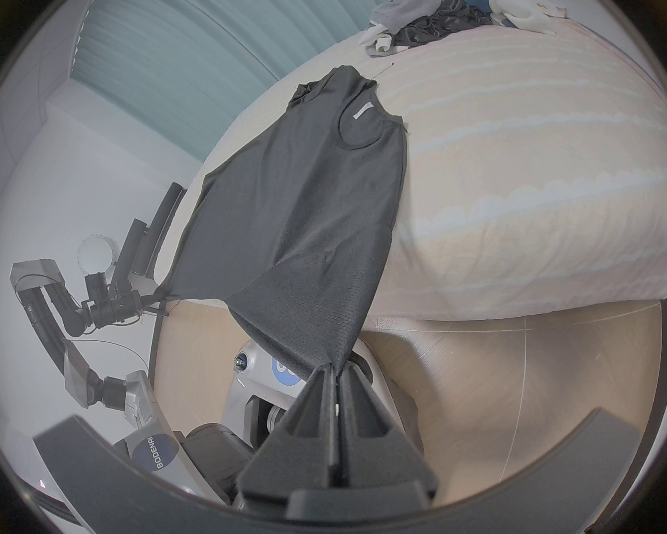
Point <337, 300> is how far from the camera?
Answer: About 12.1 centimeters from the camera.
From the viewpoint of this shot, is point <279, 235> under 9 centimeters away? (yes/no)
Answer: No
Given point <158, 269> and point <324, 250>, return the one closer to the camera.
Answer: Point <324, 250> is nearer the lens.
Determine whether point <406, 381> is located at a distance greater than 94 centimeters from the camera. (yes/no)
Answer: No
What depth would a depth sensor at the camera report for point <205, 282>?
Answer: 30.5 centimeters or so.
What's the camera depth reading for point <194, 404>?
Answer: I'd estimate 97.1 centimeters.
